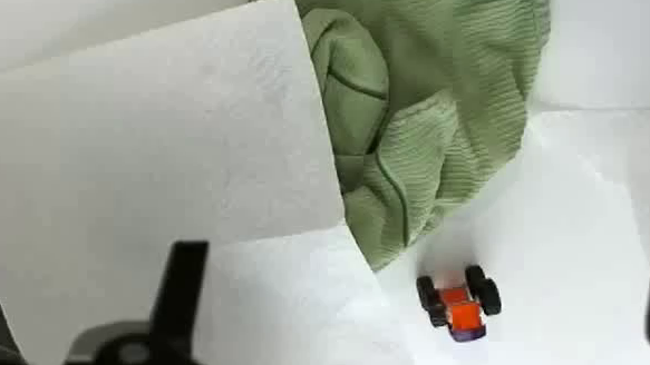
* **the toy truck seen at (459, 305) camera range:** 59.3 cm
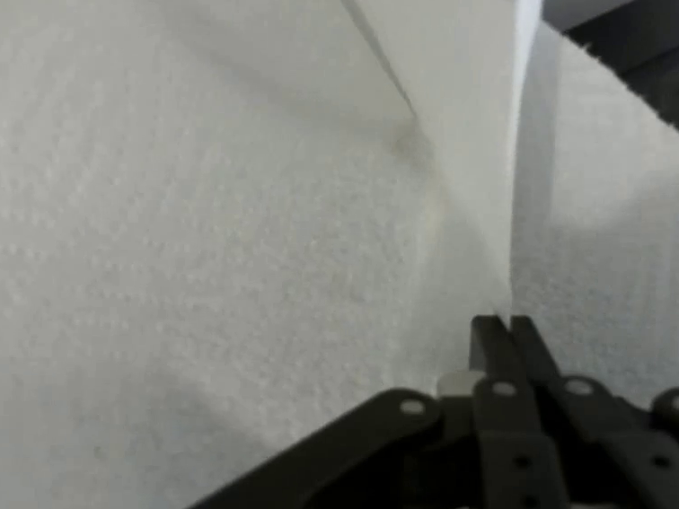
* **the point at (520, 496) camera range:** 8.6 cm
